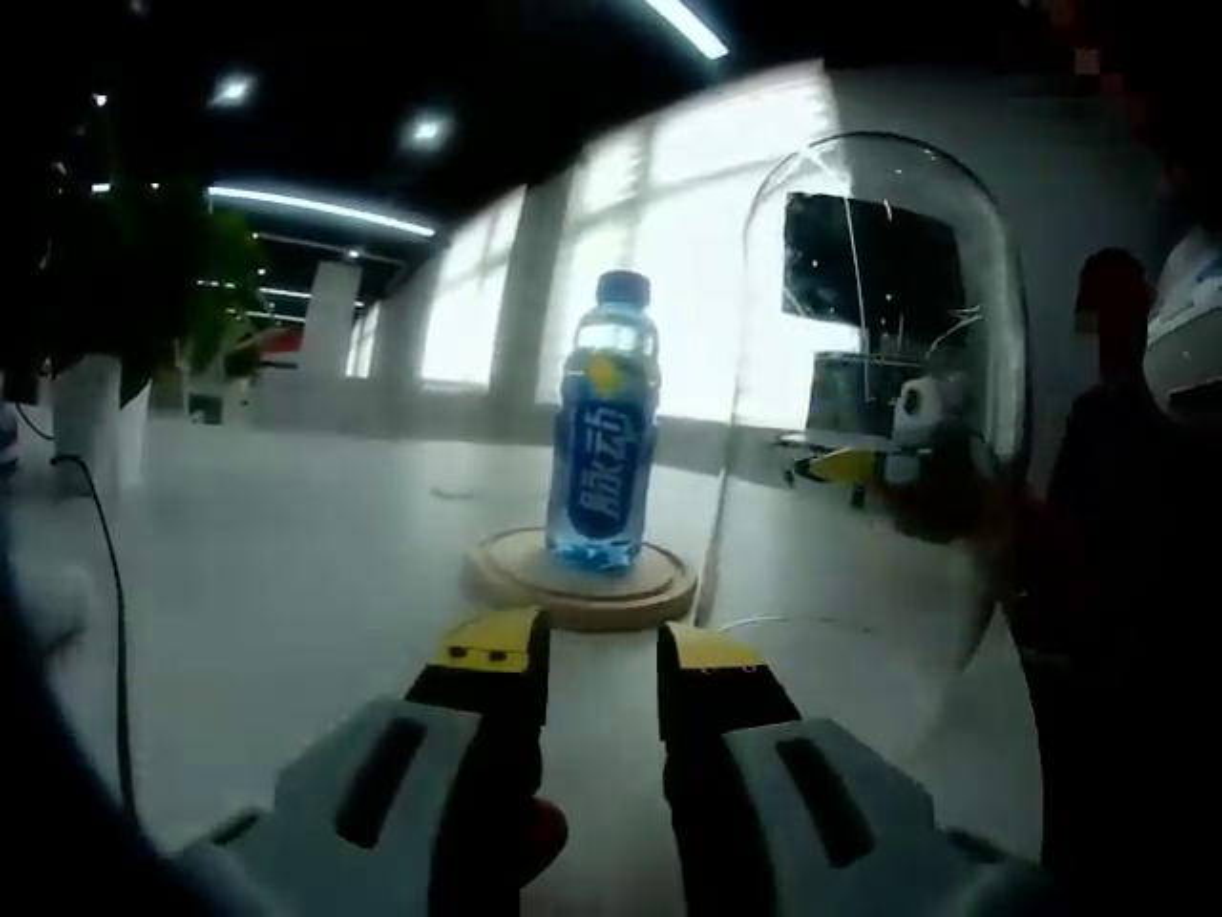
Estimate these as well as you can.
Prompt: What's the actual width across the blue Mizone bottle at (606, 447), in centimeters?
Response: My estimate is 6.5 cm.

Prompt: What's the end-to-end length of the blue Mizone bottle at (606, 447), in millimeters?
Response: Around 207 mm long.

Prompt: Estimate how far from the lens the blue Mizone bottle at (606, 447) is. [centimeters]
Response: It's about 26.0 cm away.

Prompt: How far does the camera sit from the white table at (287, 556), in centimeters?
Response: 21.6 cm or so.

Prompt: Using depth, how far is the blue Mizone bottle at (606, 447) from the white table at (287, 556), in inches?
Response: approx 10.1 in

